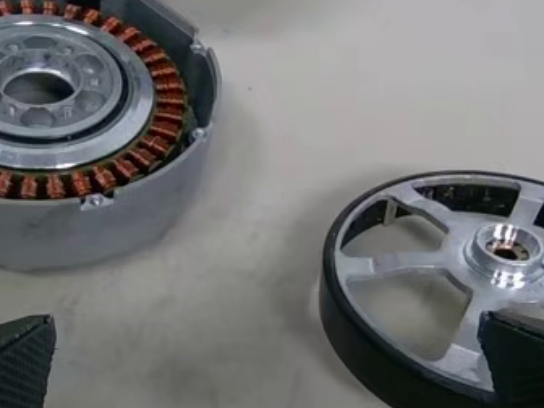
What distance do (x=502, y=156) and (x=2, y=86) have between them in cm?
15.4

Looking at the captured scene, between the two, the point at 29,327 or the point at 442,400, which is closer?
the point at 29,327

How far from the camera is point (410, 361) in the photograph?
0.442 ft

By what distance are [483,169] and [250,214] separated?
80mm

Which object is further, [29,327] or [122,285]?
[122,285]

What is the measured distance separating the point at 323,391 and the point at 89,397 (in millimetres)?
53

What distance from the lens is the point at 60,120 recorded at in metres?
0.16

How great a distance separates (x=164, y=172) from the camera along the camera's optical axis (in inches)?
5.71

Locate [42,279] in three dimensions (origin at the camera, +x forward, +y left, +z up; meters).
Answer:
(0.149, 0.055, -0.018)

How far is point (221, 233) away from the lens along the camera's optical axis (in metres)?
0.17

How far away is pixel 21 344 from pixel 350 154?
137mm

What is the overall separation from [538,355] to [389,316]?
0.08 meters

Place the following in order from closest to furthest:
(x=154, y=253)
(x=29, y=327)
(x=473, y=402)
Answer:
(x=29, y=327)
(x=473, y=402)
(x=154, y=253)

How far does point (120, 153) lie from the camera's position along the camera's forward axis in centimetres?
15.7

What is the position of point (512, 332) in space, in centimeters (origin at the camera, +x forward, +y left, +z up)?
(9.6, -3.5, -1.9)

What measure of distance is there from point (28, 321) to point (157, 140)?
8.2 cm

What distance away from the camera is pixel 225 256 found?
0.17 meters

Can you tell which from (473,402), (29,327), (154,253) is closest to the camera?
(29,327)

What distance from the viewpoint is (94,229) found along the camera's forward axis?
143 millimetres

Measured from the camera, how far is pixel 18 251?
14.3 cm

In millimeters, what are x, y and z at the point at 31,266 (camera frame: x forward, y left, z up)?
(148, 58, -15)

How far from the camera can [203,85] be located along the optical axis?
17.9 centimetres

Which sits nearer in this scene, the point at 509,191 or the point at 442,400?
the point at 442,400
